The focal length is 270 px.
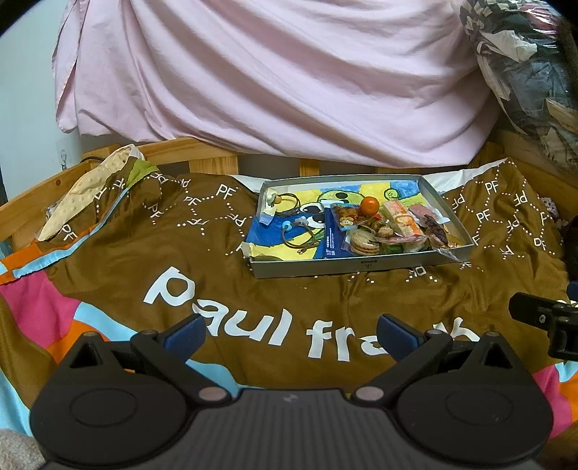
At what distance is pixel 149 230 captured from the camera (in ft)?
1.28

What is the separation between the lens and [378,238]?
388 millimetres

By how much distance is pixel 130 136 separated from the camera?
1.765 feet

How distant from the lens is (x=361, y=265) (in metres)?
0.37

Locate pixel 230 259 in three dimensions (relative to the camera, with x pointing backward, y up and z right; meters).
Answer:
(-0.403, -0.013, -0.093)

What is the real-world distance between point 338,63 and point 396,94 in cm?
16.0

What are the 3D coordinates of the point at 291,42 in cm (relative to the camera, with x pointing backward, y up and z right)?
(-44.4, 44.6, 0.0)

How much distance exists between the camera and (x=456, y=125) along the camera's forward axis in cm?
52.5

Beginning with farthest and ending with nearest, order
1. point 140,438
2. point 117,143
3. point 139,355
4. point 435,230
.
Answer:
point 117,143, point 435,230, point 139,355, point 140,438

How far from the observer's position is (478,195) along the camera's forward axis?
447 millimetres

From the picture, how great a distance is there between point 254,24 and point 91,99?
41.5cm

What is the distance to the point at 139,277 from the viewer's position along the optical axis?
284 mm

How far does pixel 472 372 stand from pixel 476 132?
0.73 m

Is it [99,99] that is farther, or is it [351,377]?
[99,99]

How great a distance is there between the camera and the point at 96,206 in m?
0.35

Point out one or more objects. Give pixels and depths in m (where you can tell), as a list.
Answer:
- shallow grey tray [361, 265]: 0.373 m
- brown blanket [119, 253]: 0.317 m
- clear wrapper [435, 225]
- dark blue packet [331, 238]: 0.429 m
- small orange fruit [369, 205]: 0.435 m
- pink sheet [282, 72]: 0.483 m

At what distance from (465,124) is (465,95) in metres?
0.09

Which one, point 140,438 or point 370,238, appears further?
point 370,238
